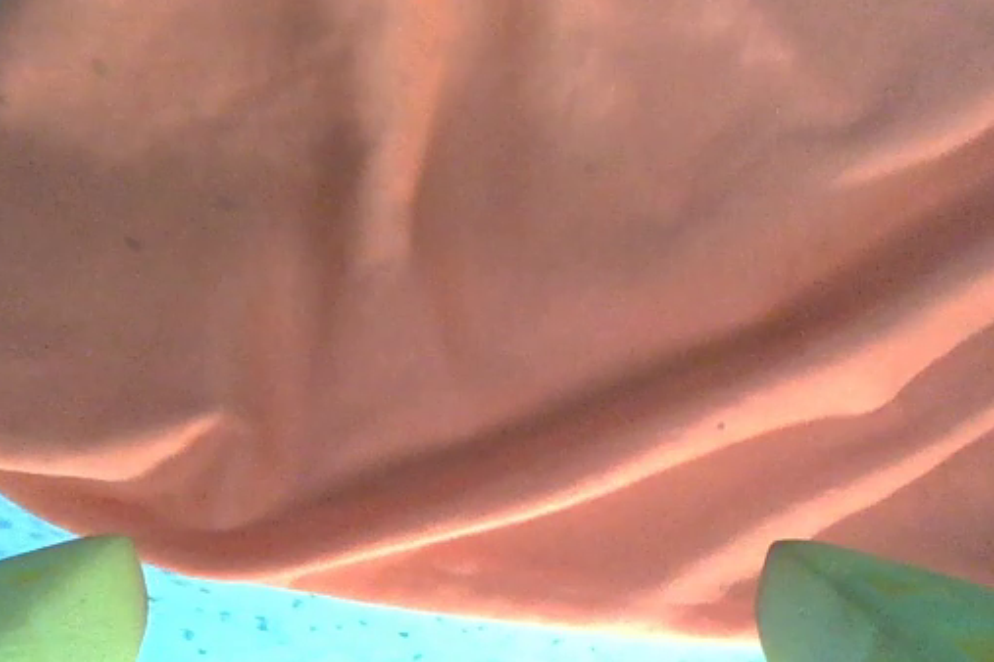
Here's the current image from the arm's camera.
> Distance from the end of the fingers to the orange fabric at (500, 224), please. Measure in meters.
0.147 meters
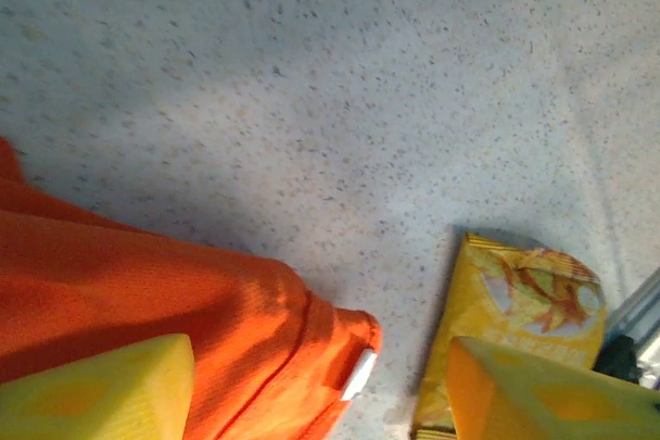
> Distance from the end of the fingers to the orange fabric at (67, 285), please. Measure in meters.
0.075 meters
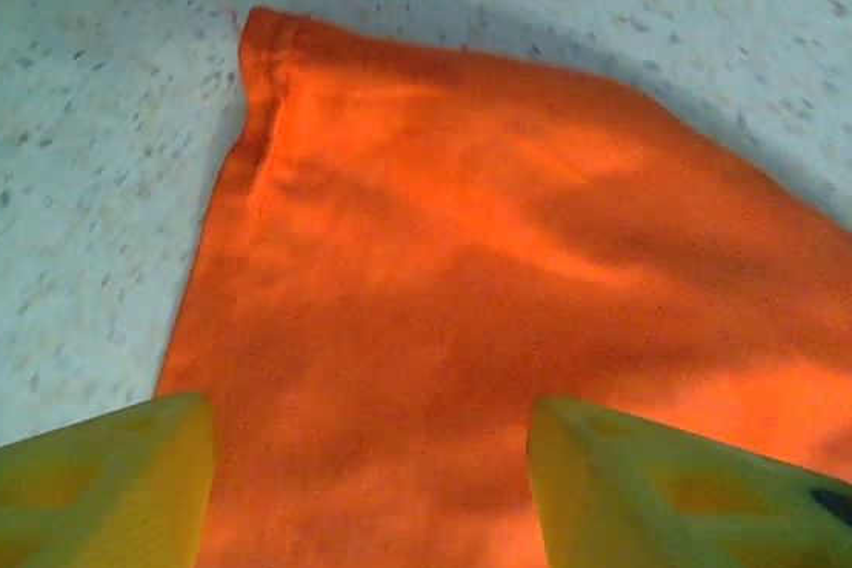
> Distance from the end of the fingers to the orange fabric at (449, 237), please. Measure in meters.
0.088 meters
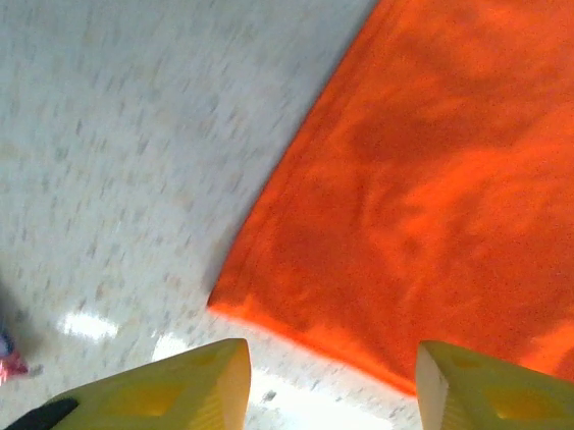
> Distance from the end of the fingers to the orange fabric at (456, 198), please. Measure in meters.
0.160 meters
